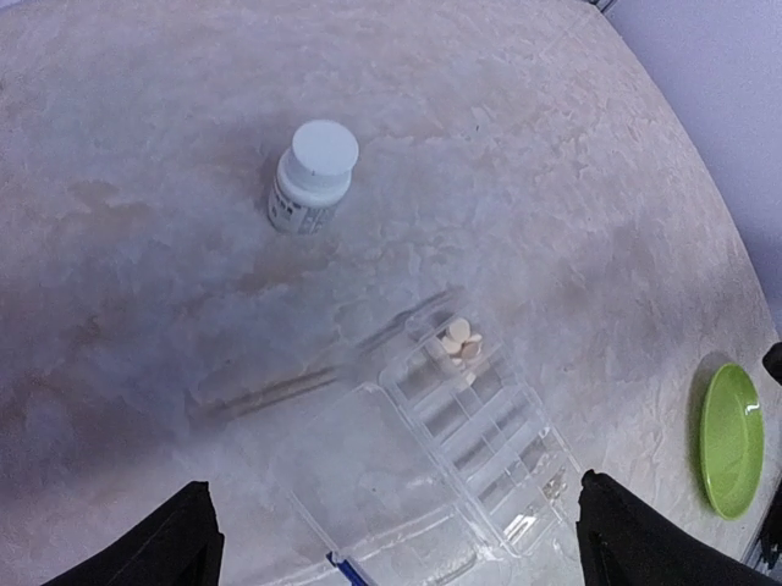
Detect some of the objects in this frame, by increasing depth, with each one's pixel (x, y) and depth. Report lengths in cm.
1. white pill bottle: [313, 175], 16.7 cm
2. clear plastic pill organizer: [447, 463], 20.9 cm
3. white pill: [451, 347], 22.7 cm
4. white pill: [458, 331], 22.7 cm
5. white pill: [469, 350], 23.3 cm
6. green plate: [732, 425], 31.4 cm

